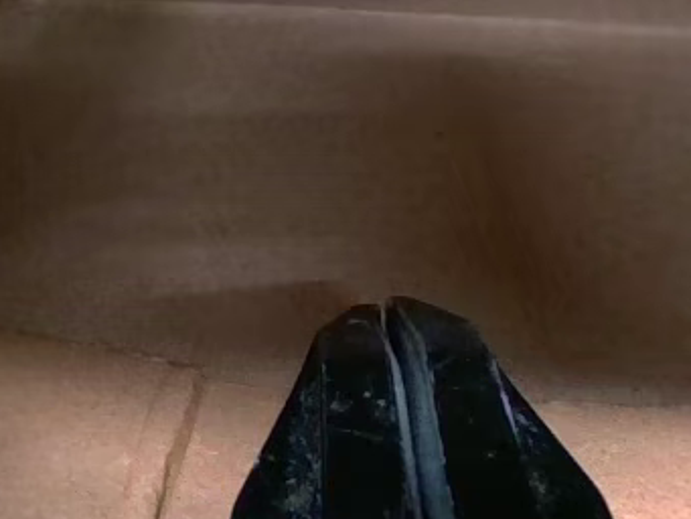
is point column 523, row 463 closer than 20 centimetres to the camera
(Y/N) Y
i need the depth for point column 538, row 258 12.4 centimetres
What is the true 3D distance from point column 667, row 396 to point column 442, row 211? 4.4 centimetres
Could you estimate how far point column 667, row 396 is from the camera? 10.8 centimetres
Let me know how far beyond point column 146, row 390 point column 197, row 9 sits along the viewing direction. 6.6 centimetres
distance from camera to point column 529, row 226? 12.9 centimetres
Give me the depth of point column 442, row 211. 13.0 centimetres
